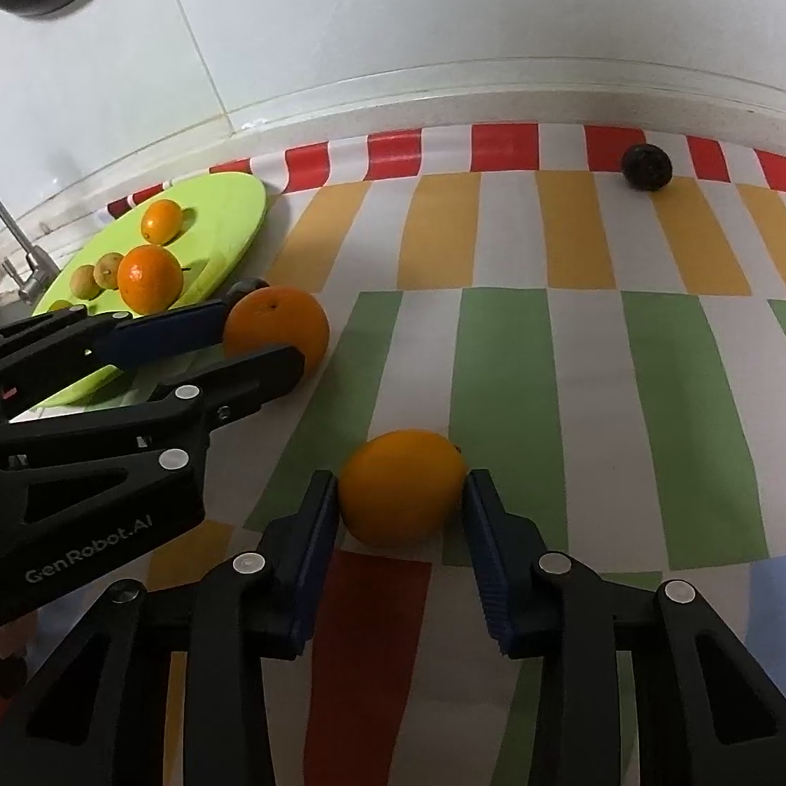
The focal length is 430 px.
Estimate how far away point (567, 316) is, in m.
0.163
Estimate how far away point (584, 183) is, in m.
0.219
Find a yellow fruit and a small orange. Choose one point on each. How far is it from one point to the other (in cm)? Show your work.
Yellow fruit: at (399, 486), depth ≈ 10.7 cm
Small orange: at (150, 277), depth ≈ 19.4 cm
Difference across the image ≈ 15.1 cm
Depth difference = 19.4 − 10.7 = 8.7 cm
Straight-line distance = √(difference across the image² + depth difference²) = √(15.1² + 8.7²) = 17.4 cm
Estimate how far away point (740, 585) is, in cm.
8.7
